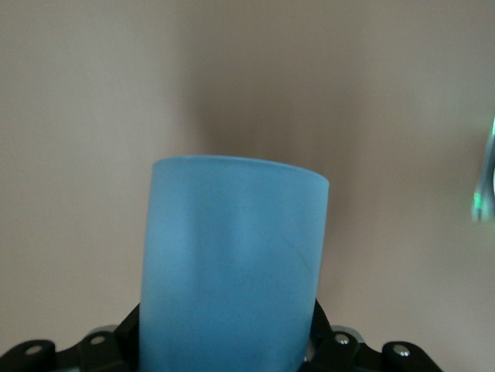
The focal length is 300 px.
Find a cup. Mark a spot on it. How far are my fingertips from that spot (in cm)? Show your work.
Where the fingertips would meet: at (231, 302), depth ~ 16.4 cm
Cup: at (236, 228), depth ~ 10.1 cm
Ahead = object depth - fingertip depth = 10.1 - 16.4 = -6.3 cm
Right of the fingertips ~ 0.6 cm
Down from the fingertips ~ -4.9 cm
Straight-line distance = sqrt(ahead**2 + right**2 + down**2) = sqrt((-6.3)**2 + 0.6**2 + (-4.9)**2) = 8.0 cm
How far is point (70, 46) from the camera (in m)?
0.31
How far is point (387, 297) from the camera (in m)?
0.49
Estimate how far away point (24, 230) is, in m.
0.35
